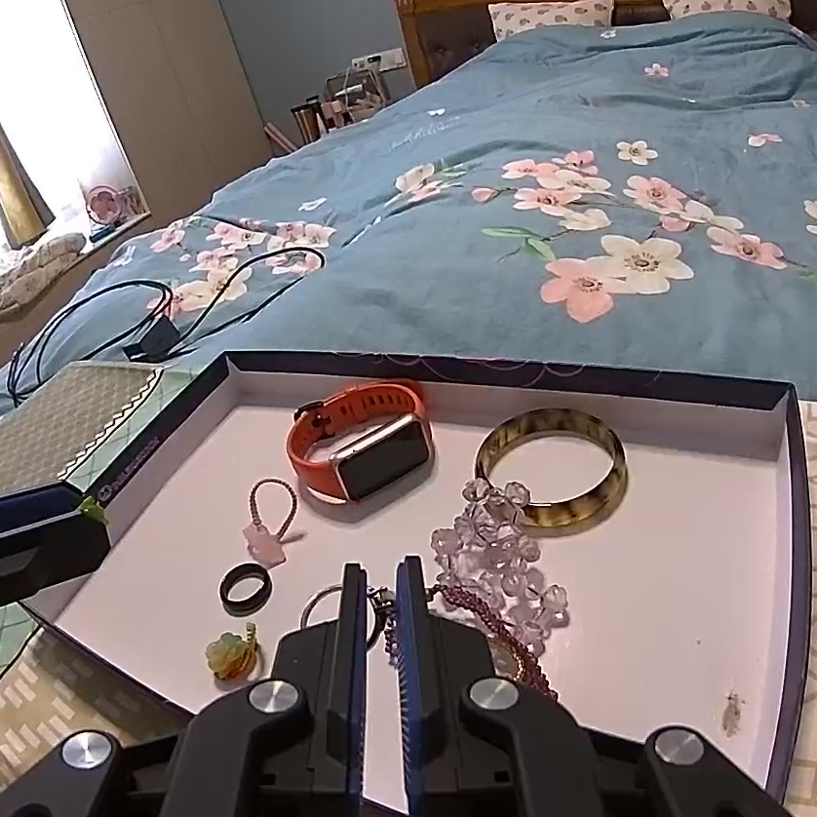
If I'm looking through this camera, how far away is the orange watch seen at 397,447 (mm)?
257 mm

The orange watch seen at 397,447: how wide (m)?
0.062 m

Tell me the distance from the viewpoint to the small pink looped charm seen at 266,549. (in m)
0.247 m

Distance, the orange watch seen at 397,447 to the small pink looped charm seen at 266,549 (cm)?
7.0 cm

